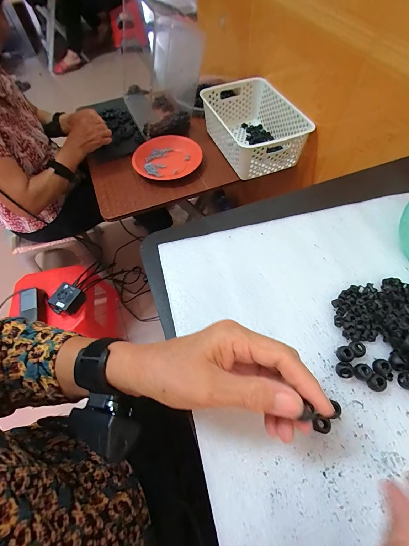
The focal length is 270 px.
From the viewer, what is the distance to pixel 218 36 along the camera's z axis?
1006 mm

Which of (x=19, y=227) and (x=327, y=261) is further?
(x=19, y=227)

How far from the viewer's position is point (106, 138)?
0.773 meters

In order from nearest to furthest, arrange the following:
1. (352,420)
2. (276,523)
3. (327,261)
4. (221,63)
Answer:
1. (276,523)
2. (352,420)
3. (327,261)
4. (221,63)

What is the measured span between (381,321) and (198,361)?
206 millimetres

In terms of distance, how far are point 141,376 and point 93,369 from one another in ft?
0.186

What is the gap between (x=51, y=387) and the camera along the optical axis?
10.50 inches

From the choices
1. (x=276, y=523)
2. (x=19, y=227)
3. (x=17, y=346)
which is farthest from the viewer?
(x=19, y=227)

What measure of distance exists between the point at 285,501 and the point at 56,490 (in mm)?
211

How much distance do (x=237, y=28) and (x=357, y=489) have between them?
1.362m

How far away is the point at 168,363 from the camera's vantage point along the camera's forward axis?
195mm

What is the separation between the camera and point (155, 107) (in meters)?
1.017

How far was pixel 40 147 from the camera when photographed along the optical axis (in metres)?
0.777

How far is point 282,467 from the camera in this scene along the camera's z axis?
0.224 m

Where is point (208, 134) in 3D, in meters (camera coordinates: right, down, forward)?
(0.015, -0.454, 0.870)

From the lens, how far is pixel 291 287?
1.039 feet

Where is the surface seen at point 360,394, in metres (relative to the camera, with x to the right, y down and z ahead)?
(0.147, 0.115, 0.251)

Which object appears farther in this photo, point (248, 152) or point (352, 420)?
point (248, 152)

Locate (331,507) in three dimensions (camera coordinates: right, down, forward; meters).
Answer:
(0.100, 0.185, 0.210)

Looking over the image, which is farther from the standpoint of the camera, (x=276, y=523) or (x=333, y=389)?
(x=333, y=389)

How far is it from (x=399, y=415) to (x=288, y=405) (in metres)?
0.143

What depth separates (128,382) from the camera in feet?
0.696

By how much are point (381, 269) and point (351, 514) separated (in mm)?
240
